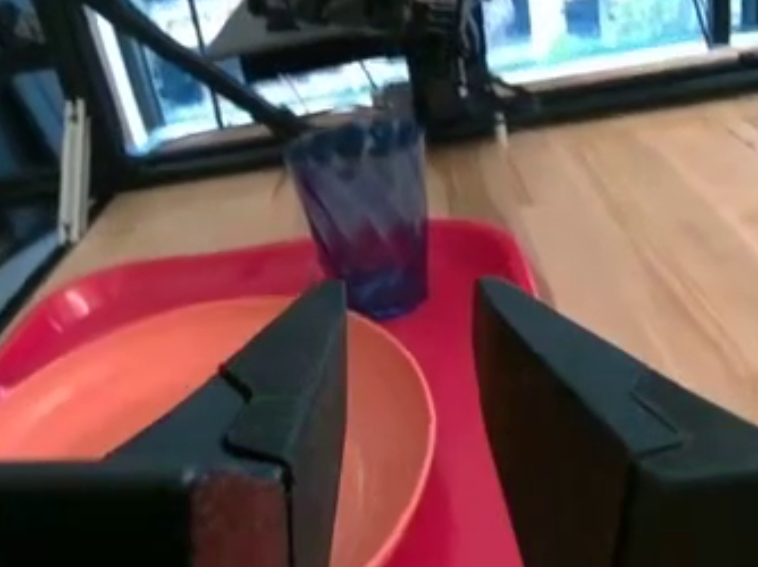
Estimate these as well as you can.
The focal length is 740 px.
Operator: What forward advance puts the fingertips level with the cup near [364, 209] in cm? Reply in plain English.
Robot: Measured along the approach axis, the fingertips are short of the cup near [364, 209] by 31.6 centimeters.
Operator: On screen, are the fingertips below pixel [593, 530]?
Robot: No.
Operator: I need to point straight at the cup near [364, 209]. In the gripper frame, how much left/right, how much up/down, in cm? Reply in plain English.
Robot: To center the cup near [364, 209] on the tool axis, the gripper moves 0.1 centimeters right and 11.7 centimeters down.
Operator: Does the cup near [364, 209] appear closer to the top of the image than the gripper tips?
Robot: Yes.
